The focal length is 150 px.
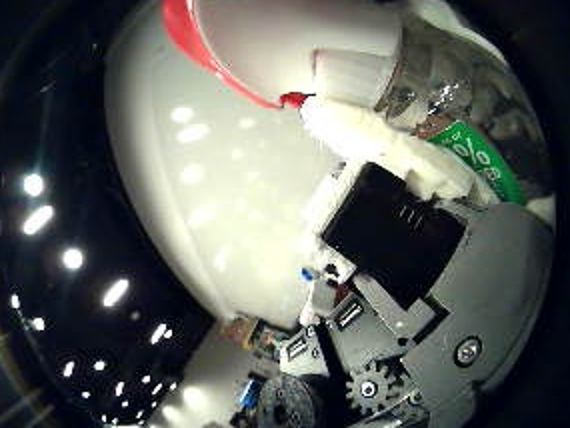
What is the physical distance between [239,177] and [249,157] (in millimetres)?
135

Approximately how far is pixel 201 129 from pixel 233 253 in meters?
0.948

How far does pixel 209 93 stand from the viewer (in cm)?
54.7

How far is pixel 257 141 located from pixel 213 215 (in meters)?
0.666

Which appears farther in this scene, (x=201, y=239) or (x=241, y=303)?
(x=241, y=303)

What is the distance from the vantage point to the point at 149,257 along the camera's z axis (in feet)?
8.730

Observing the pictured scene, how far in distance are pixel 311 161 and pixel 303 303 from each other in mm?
1211

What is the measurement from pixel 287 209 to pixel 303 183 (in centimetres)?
17.1

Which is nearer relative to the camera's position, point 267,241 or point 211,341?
point 267,241

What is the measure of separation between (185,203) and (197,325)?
5.693 metres

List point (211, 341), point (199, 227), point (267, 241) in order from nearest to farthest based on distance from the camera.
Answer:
point (267, 241), point (199, 227), point (211, 341)

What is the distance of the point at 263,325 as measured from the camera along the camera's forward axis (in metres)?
2.063

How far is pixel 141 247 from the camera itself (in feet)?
8.069

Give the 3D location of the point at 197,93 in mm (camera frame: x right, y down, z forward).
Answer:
(-436, -619, 560)

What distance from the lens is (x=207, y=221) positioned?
111.3cm

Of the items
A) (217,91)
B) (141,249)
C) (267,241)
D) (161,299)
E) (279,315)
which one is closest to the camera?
(217,91)

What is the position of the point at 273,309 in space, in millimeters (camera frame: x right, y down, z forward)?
(-129, 1087, 1547)

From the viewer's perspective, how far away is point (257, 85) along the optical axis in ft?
1.560

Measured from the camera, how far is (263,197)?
78.3 centimetres

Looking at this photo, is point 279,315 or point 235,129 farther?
point 279,315

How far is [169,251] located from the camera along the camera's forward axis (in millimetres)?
2368

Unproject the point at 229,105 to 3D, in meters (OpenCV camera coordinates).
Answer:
(-0.244, -0.490, 0.560)

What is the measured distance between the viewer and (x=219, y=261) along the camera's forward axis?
54.16 inches
